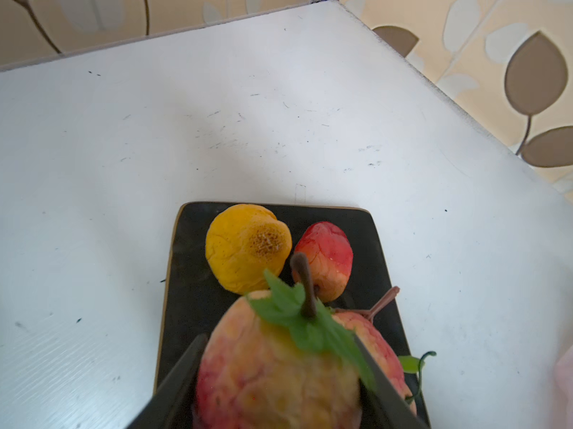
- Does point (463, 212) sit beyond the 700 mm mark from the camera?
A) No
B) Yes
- A
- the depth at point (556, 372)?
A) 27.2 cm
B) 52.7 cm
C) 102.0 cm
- A
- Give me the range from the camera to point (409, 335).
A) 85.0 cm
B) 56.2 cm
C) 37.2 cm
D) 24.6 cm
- D
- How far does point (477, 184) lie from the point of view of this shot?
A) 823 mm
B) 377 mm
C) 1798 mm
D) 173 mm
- B
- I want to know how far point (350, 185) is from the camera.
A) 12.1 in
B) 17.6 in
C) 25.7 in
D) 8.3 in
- A
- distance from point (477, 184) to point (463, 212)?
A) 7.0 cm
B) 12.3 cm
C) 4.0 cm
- A
